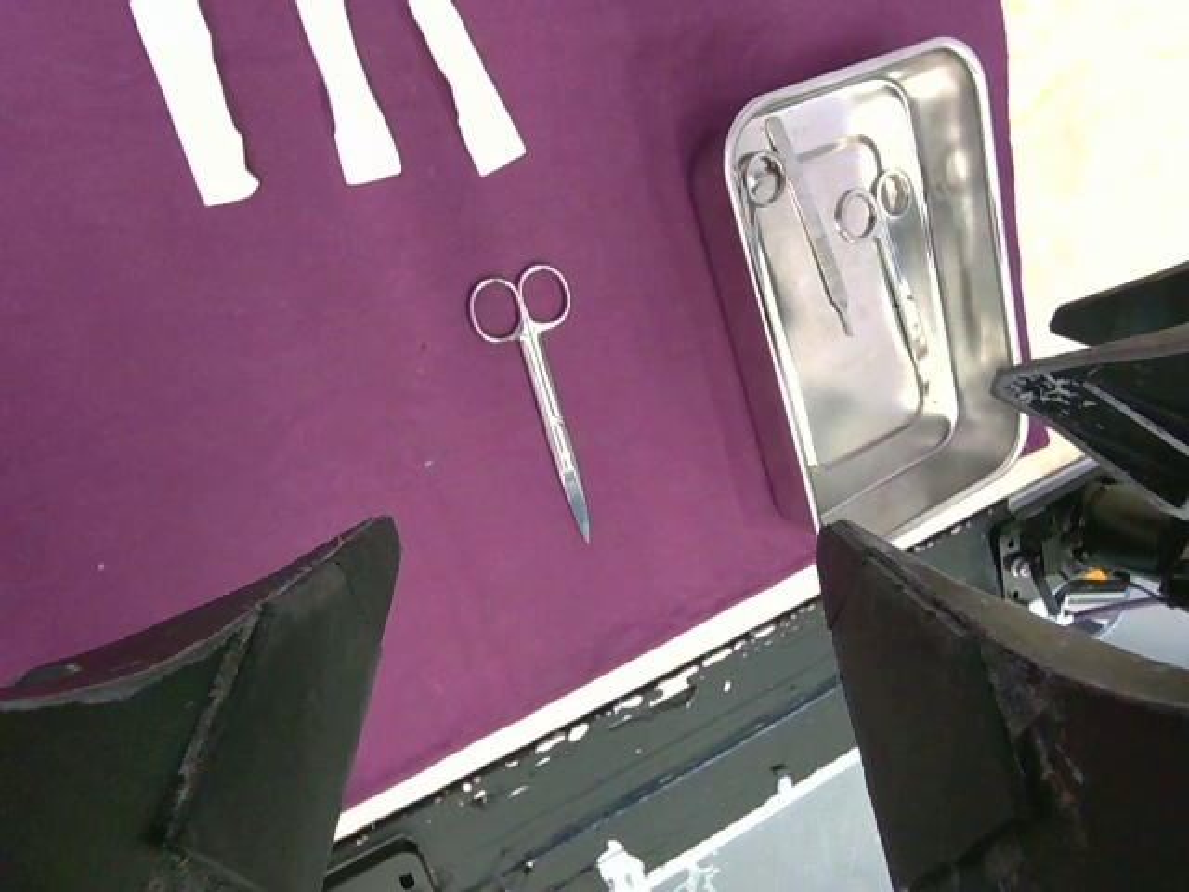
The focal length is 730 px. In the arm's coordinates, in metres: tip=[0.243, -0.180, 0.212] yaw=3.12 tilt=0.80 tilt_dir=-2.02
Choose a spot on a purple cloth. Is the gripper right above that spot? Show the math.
Purple cloth: at (253, 376)
Going straight down, the gripper lands at: (444, 428)
Gap right in the image ≈ -0.078 m
Gap up in the image ≈ 0.027 m
Image right, in the arm's axes = (cos(yaw), sin(yaw)) = (cos(3.12), sin(3.12)) = (-1.000, 0.022)
Image up, in the arm's axes = (-sin(yaw), cos(yaw)) = (-0.022, -1.000)
Move = gap right × image right + gap up × image up = -0.078 × (-1.000, 0.022) + 0.027 × (-0.022, -1.000) = (0.077, -0.029) m
New position = tip + move = (0.243, -0.180) + (0.077, -0.029) = (0.320, -0.209) m
Length of the move = √(0.077² + (-0.029)²) = 0.082 m
Lined up (within 0.02 m)? 0.082 ≥ 0.02, so no
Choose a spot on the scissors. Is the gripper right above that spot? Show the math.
Scissors: at (526, 333)
Going straight down, the gripper lands at: (444, 428)
Gap right in the image ≈ 0.039 m
Gap up in the image ≈ 0.043 m
Image right, in the arm's axes = (cos(yaw), sin(yaw)) = (cos(3.12), sin(3.12)) = (-1.000, 0.022)
Image up, in the arm's axes = (-sin(yaw), cos(yaw)) = (-0.022, -1.000)
Move = gap right × image right + gap up × image up = 0.039 × (-1.000, 0.022) + 0.043 × (-0.022, -1.000) = (-0.040, -0.042) m
New position = tip + move = (0.243, -0.180) + (-0.040, -0.042) = (0.203, -0.222) m
Length of the move = √((-0.040)² + (-0.042)²) = 0.058 m
Lined up (within 0.02 m)? 0.058 ≥ 0.02, so no
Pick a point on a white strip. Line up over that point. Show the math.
White strip: at (175, 36)
Going straight down, the gripper lands at: (444, 428)
Gap right in the image ≈ -0.093 m
Gap up in the image ≈ 0.152 m
Image right, in the arm's axes = (cos(yaw), sin(yaw)) = (cos(3.12), sin(3.12)) = (-1.000, 0.022)
Image up, in the arm's axes = (-sin(yaw), cos(yaw)) = (-0.022, -1.000)
Move = gap right × image right + gap up × image up = -0.093 × (-1.000, 0.022) + 0.152 × (-0.022, -1.000) = (0.090, -0.154) m
New position = tip + move = (0.243, -0.180) + (0.090, -0.154) = (0.333, -0.334) m
Length of the move = √(0.090² + (-0.154)²) = 0.178 m
Lined up before the move (within 0.02 m)? 0.178 ≥ 0.02, so no
